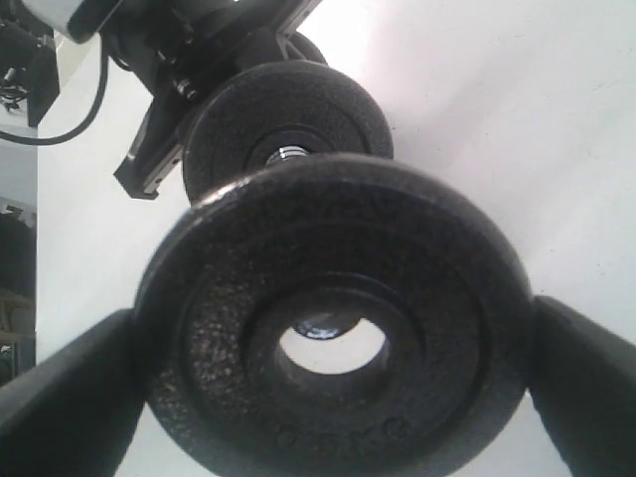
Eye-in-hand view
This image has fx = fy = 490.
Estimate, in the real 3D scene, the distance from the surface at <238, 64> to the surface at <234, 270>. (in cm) 18.1 centimeters.
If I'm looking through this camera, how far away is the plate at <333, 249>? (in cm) 9.2 centimeters.
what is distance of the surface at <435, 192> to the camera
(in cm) 9.1 centimeters.
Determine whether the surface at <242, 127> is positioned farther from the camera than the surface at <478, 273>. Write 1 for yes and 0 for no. 1
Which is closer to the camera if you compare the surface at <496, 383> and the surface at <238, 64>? The surface at <496, 383>.
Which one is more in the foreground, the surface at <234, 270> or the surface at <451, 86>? The surface at <234, 270>.
